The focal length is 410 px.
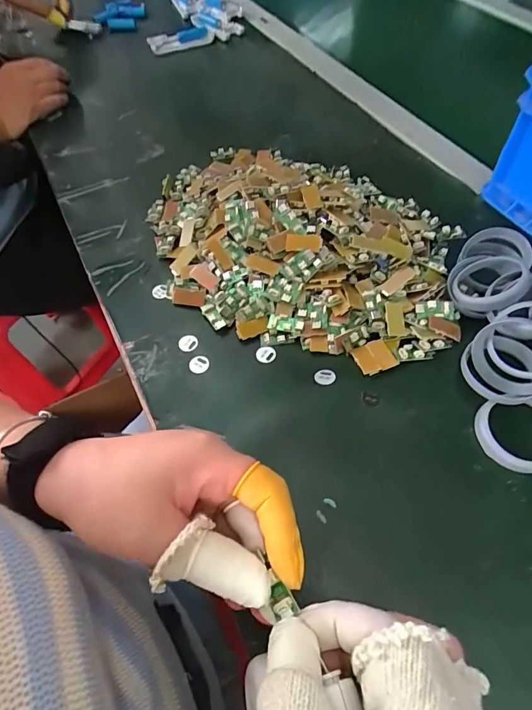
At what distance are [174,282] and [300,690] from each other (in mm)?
324

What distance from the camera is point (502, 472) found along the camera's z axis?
294 millimetres

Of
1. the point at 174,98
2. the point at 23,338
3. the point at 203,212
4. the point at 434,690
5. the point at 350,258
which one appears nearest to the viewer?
the point at 434,690

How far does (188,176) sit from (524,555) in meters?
0.48

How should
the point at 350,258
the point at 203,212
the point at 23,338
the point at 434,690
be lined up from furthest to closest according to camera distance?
the point at 23,338 → the point at 203,212 → the point at 350,258 → the point at 434,690

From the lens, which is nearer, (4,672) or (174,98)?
(4,672)

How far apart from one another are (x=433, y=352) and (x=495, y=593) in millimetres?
173

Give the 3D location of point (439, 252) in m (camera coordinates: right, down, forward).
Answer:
(0.176, -0.104, 0.413)

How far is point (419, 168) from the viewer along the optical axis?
50.0 cm

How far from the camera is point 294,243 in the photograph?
368 mm

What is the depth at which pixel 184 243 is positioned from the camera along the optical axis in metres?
0.41

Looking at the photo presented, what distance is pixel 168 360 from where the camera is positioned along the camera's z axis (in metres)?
0.35

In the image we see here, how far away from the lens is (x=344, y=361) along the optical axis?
0.34 metres

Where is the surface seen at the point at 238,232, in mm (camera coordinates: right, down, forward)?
(-26, -114, 379)

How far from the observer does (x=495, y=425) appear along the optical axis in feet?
1.01

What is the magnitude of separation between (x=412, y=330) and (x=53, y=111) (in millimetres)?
613

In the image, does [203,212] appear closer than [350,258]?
No

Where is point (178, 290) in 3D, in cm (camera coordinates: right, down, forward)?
(-8.3, -6.1, 38.4)

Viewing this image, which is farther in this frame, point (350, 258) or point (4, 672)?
point (350, 258)

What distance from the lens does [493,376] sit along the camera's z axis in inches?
12.80

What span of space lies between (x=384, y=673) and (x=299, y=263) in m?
0.29

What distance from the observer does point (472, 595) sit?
25.7 centimetres

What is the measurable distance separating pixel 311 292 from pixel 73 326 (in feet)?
3.74
